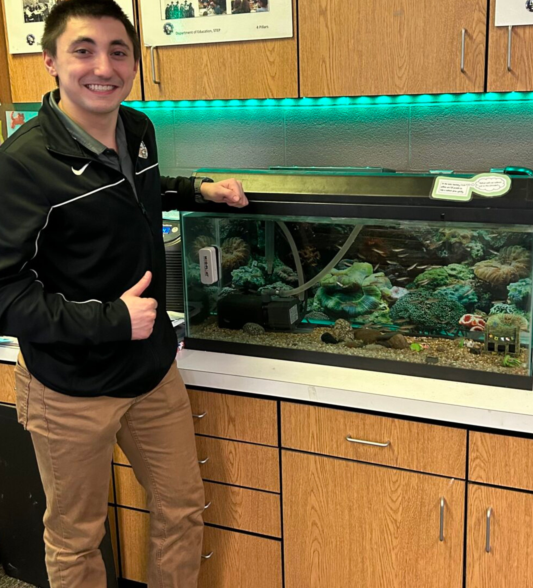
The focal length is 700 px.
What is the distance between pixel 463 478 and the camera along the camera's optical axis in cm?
169

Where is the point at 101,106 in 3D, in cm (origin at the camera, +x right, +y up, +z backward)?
(-37, 42, -156)

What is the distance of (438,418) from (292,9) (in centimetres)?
118

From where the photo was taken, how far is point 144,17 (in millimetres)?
2135

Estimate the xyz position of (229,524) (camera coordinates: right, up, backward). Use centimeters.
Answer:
(-10, -66, -201)

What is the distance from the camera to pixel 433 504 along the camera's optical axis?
1.74 metres

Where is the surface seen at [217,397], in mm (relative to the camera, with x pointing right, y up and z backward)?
(-136, -284, -1935)

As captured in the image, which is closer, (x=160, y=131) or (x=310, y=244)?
(x=310, y=244)

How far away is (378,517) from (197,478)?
484 millimetres

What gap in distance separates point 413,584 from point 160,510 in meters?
0.68

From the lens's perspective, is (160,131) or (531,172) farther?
(160,131)

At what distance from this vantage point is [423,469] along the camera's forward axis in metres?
1.73

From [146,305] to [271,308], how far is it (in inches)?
21.8

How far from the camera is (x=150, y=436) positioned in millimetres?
1799

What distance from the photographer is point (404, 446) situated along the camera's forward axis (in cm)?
174

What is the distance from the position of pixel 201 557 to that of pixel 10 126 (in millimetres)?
1631

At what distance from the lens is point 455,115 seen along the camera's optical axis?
219 cm

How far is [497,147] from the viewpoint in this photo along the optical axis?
7.08 feet

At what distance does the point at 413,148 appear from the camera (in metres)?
2.26

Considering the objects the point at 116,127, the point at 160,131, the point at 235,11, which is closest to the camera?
the point at 116,127

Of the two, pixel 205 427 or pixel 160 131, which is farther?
pixel 160 131

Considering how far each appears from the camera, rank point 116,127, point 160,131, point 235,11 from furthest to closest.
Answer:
point 160,131
point 235,11
point 116,127

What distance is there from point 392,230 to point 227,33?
784mm
